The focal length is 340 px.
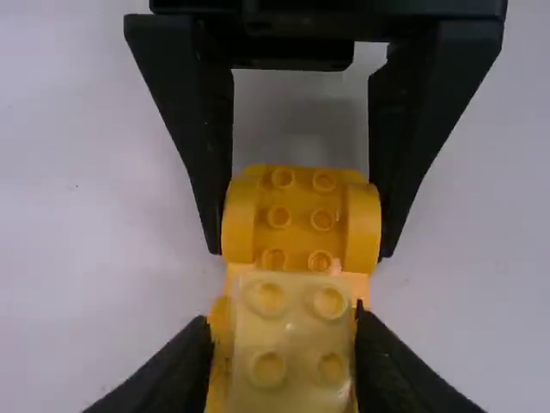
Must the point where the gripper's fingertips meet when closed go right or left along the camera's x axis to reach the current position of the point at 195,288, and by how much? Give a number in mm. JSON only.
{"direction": "left", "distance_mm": 37}

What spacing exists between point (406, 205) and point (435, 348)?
59mm

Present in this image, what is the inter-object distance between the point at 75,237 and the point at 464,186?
0.590 feet

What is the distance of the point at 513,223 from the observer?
0.147 meters

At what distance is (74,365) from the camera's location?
0.427 feet

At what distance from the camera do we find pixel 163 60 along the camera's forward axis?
0.297ft

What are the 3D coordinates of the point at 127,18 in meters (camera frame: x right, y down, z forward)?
(-0.040, -0.050, 0.087)

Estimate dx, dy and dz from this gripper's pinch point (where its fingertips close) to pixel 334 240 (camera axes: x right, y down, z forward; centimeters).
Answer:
(1.8, -2.3, 2.7)

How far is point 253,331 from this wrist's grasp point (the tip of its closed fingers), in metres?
0.012

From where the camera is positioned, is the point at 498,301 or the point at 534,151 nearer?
the point at 498,301

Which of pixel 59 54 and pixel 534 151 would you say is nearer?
pixel 534 151

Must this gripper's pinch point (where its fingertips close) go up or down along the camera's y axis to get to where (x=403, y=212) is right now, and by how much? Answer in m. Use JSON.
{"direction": "up", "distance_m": 0.033}

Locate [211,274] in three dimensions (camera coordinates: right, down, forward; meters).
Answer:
(-0.030, 0.027, 0.142)

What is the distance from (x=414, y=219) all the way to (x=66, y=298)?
0.505 feet

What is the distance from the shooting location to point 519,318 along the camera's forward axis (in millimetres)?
132

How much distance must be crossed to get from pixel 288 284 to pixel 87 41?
0.197m

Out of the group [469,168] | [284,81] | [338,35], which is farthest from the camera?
[284,81]

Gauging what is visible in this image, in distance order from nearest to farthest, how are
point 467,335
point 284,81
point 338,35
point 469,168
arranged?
point 338,35, point 467,335, point 469,168, point 284,81

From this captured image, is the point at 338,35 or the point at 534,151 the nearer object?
the point at 338,35

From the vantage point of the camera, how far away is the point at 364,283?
0.392 feet

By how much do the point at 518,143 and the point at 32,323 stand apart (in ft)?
0.768

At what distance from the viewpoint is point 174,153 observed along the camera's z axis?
0.543 feet

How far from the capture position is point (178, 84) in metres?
0.094

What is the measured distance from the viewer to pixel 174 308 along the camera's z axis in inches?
5.41

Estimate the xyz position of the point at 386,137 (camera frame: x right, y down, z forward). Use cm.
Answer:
(4.0, -2.8, 13.0)

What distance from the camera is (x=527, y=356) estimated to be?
0.127 metres

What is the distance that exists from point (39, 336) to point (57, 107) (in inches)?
4.63
